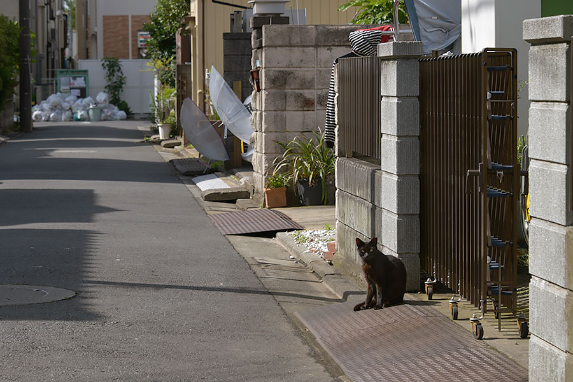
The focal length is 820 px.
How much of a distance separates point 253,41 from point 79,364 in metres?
9.42

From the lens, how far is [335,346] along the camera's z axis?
6.02 metres

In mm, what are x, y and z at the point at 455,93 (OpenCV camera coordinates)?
(1274, -732, 6219)

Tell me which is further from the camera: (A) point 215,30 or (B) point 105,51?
(B) point 105,51

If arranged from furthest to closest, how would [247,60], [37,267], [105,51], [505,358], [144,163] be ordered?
[105,51], [144,163], [247,60], [37,267], [505,358]

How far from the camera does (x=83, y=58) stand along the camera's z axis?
2653 inches

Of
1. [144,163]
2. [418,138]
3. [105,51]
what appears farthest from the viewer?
[105,51]

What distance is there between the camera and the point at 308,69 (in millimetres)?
13547

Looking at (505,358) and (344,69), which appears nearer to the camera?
(505,358)

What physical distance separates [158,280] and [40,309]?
1560 millimetres

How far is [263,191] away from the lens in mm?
13734

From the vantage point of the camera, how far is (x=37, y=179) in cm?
1700

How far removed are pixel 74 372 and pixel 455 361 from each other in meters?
2.48

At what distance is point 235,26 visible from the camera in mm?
19297

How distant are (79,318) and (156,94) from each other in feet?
109

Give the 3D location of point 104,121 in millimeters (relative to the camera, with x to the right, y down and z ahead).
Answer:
(-9730, -3685, 44000)

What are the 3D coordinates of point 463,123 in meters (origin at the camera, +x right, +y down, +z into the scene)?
(1.31, -0.50, 6.11)

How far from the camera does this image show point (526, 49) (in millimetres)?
8625

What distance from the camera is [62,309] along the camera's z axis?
6984 millimetres

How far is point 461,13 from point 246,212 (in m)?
4.71

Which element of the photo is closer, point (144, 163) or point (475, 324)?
point (475, 324)

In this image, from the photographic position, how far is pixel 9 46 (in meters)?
34.8

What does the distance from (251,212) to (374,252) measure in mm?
6574
